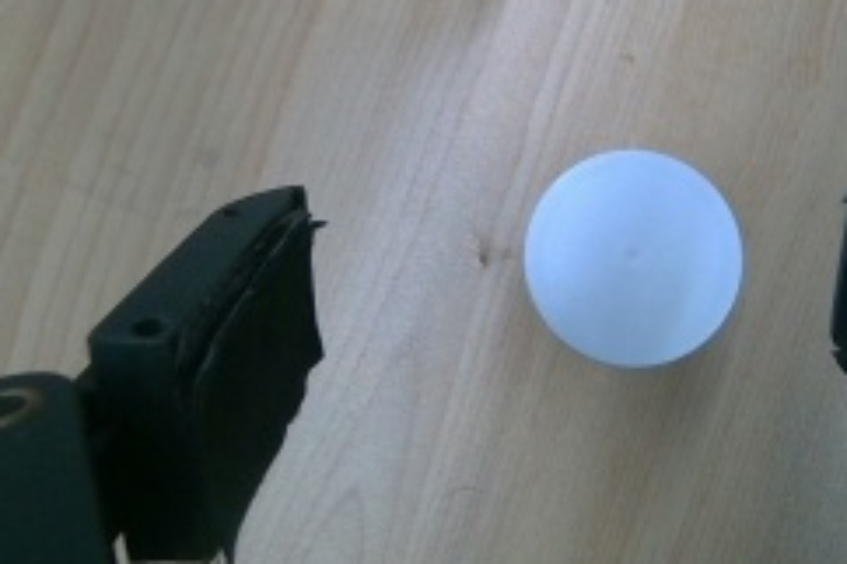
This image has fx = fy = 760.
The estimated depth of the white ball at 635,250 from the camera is 14.0 cm.
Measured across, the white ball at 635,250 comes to 3.9 cm.
